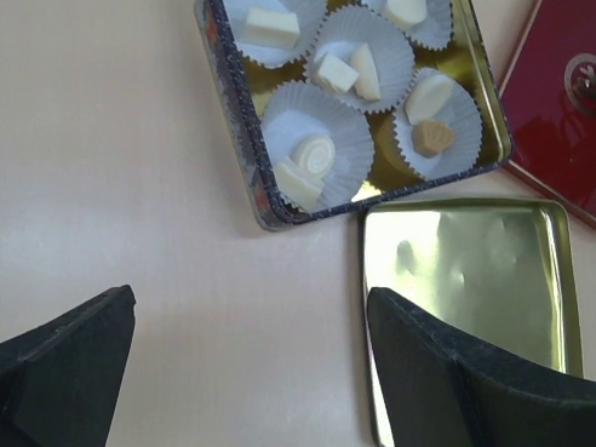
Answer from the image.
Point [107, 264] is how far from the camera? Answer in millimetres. Estimated at 279 mm.
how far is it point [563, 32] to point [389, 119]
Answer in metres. Somewhere around 0.215 m.
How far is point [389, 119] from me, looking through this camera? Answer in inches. Depth: 12.3 in.
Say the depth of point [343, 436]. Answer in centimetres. The depth is 31.3 cm.
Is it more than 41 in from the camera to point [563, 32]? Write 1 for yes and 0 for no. 0
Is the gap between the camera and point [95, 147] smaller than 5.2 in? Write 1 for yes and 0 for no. 0
